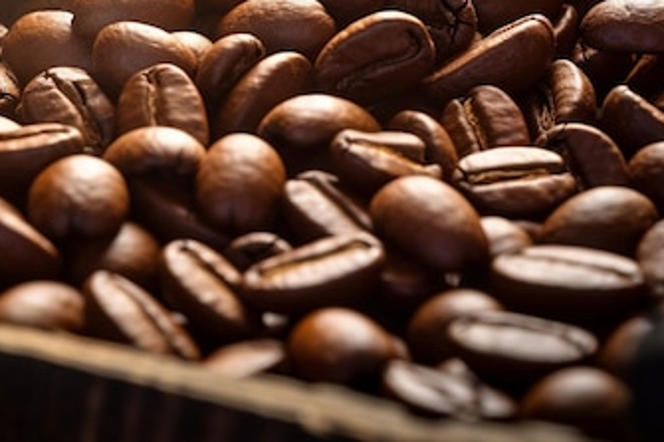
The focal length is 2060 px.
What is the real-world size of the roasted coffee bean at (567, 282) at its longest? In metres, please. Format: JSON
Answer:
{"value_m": 0.011}
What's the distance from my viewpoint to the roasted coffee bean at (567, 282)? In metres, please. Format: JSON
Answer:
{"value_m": 0.154}
